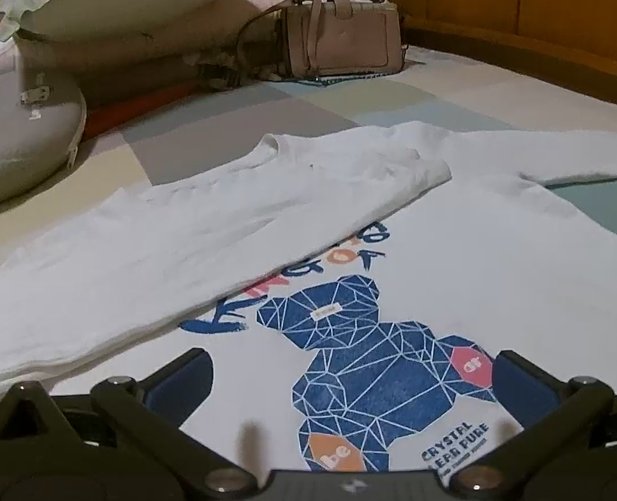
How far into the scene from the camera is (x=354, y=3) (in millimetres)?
637

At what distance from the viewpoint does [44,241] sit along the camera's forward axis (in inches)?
11.78

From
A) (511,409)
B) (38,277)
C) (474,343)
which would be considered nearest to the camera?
(511,409)

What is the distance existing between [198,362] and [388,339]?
0.352 feet

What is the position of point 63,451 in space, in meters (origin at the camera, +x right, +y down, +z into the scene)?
(-0.045, 0.035, 0.061)

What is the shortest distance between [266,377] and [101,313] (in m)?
0.108

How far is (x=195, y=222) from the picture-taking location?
0.305m

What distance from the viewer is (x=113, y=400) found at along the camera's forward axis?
0.274ft

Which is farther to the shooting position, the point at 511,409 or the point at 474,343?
the point at 474,343

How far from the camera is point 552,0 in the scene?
627mm

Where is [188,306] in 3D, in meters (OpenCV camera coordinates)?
(-0.067, 0.031, 0.232)

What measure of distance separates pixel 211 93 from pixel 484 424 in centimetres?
59.6

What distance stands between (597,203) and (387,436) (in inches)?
11.09

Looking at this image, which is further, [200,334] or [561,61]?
[561,61]

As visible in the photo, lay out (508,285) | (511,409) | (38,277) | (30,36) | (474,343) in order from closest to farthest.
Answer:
(511,409)
(474,343)
(508,285)
(38,277)
(30,36)

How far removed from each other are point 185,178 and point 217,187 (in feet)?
0.169

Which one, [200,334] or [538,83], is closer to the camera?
[200,334]

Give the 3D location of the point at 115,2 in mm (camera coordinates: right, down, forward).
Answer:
(-270, -330, 468)

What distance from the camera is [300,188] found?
330mm

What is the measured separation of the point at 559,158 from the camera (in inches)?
14.65

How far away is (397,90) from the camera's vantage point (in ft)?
1.947

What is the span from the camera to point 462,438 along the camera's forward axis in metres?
0.159

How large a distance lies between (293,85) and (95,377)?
0.541 m
